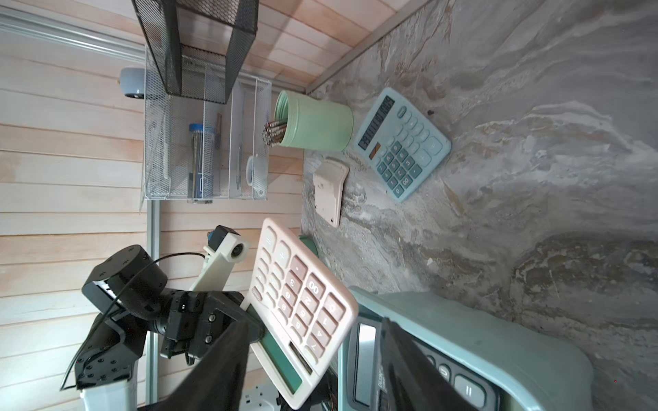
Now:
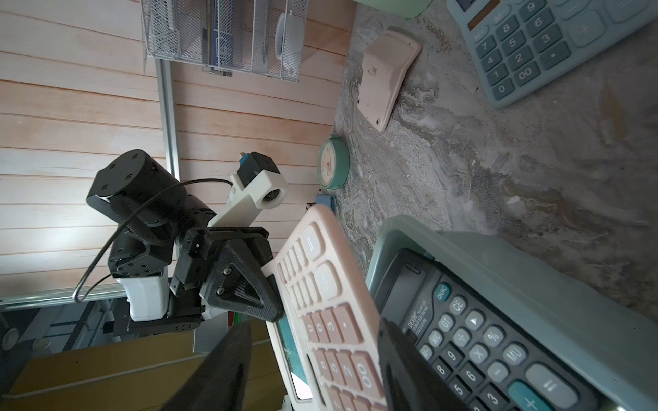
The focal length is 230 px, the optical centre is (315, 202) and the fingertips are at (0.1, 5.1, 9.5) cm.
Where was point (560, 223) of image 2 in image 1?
[458, 271]
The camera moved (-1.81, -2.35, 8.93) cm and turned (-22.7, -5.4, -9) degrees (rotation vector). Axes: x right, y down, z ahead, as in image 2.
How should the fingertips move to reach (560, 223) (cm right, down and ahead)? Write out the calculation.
Match in image 1: (458, 271)
Lens distortion: small
With the camera's turn undone = (458, 271) rotated by (22.7, 5.4, 9) degrees = (475, 203)
Parallax in x = 475 - 560 = -85 px
Pixels from centre = 475 - 315 = 160 px
Depth = (focal length * move right - pixels from centre * move ahead) / parallax = (230 * (-1.81) - 160 * 8.93) / (-85) = (-416.3 - 1428.8) / (-85) = -1845.1 / (-85) = 21.7 cm
Right of the camera = (x - centre x) * depth / focal length = (560 - 315) * 21.7 / 230 = 23.1 cm
Down from the camera = (y - centre y) * depth / focal length = (223 - 202) * 21.7 / 230 = 2.0 cm
Offset = (right, down, depth) - fingertips = (23.1, 2.0, 21.7) - (0.1, 5.1, 9.5) = (23.0, -3.1, 12.2) cm
Would closing now pinch that exact spot? no
